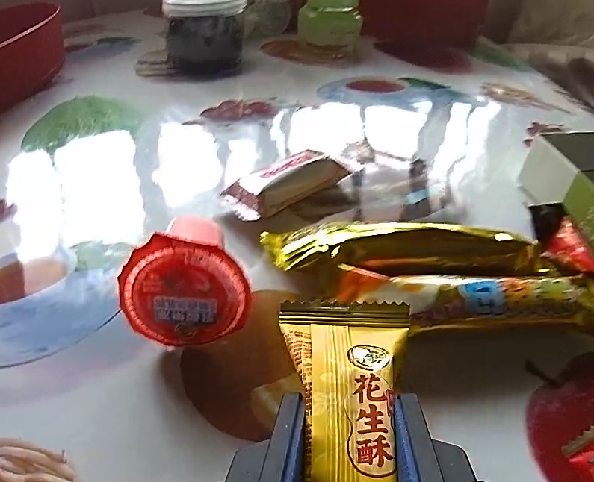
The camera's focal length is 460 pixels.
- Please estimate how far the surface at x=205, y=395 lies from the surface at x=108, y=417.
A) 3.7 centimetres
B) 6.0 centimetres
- A)
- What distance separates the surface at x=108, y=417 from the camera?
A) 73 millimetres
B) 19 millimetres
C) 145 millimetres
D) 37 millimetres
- C)
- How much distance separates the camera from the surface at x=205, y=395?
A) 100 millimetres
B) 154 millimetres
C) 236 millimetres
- B)
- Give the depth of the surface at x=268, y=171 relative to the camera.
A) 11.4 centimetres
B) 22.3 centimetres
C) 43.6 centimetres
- B)
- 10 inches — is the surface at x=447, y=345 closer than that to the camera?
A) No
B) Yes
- B)
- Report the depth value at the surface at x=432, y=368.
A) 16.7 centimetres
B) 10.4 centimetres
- A)
